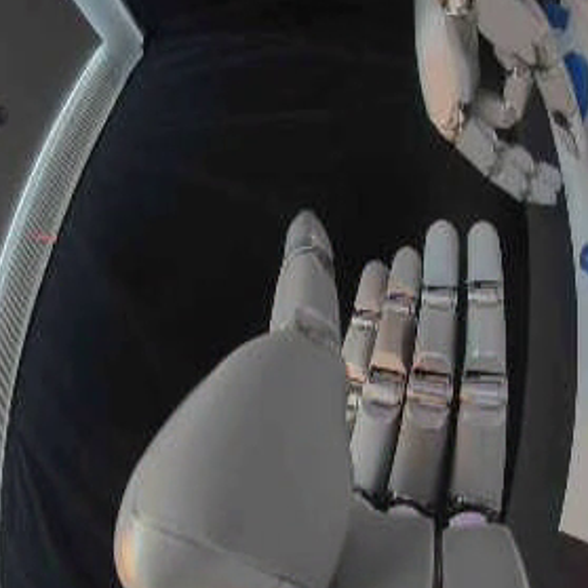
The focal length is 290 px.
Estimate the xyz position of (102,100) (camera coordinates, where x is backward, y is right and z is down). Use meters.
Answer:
(-1.113, -0.924, -0.783)

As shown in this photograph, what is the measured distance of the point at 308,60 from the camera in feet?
2.621

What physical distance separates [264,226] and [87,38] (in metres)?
1.447

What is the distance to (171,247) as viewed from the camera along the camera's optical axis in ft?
2.352

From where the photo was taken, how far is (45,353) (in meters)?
0.779

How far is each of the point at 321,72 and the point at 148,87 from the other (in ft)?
2.601

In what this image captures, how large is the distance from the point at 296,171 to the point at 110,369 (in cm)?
63.4

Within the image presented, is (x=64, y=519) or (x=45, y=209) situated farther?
(x=45, y=209)

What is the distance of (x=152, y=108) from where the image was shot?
38.35 inches

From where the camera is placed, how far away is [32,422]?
721 mm

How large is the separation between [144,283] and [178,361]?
222 mm

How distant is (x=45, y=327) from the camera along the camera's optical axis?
0.816 m

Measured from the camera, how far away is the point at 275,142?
0.721 m

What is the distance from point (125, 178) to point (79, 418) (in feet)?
2.156

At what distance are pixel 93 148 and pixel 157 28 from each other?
2.401 ft

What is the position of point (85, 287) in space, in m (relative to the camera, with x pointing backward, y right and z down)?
(-0.787, -0.675, -0.029)

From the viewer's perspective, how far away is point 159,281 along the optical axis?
697 millimetres

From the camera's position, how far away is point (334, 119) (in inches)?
26.94

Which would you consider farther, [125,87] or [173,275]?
[125,87]

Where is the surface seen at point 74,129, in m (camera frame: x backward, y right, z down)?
(-1.026, -1.001, -0.634)
